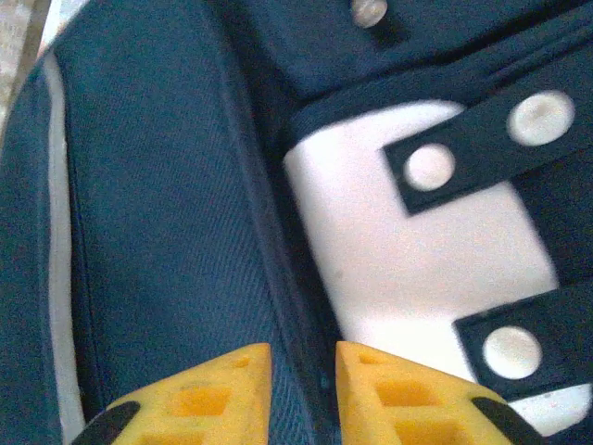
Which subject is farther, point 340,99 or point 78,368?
point 78,368

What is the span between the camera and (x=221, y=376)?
72 millimetres

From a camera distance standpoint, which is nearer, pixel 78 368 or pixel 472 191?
pixel 472 191

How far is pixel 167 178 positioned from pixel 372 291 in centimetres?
9.6

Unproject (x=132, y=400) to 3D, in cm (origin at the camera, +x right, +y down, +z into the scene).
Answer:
(-3.0, 3.2, 6.4)

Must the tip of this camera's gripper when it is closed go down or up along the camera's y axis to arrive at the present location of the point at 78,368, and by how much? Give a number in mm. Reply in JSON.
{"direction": "down", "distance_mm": 33}

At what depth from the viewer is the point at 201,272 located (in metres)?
0.136

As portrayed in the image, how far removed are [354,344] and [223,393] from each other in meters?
0.033

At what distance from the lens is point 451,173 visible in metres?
0.107

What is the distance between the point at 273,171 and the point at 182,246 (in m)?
0.048

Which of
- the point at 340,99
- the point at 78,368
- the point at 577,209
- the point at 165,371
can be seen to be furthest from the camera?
the point at 78,368

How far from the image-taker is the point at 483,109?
0.104 m

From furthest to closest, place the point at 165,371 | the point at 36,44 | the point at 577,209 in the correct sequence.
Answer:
the point at 36,44 → the point at 165,371 → the point at 577,209

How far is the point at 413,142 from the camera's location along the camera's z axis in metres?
0.112

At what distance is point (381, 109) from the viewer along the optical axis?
0.119 meters

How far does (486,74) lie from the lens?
0.110m

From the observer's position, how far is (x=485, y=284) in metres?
0.102

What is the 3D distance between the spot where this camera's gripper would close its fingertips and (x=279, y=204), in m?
0.055

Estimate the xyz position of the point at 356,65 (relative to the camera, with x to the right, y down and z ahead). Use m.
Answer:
(0.020, -0.055, 0.126)

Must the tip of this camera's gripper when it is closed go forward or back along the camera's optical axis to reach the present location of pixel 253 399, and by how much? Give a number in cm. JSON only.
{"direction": "back", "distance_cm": 2.5}

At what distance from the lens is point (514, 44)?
0.107 metres

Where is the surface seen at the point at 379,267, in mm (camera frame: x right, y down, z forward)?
(25, 14, 114)

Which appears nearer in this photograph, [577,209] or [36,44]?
[577,209]

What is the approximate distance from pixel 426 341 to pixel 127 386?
12.8cm

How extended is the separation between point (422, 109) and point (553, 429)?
0.095 meters

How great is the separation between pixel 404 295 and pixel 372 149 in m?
0.047

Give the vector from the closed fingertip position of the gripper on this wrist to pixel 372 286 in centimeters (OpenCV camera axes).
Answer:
(2.2, -1.5, 2.1)
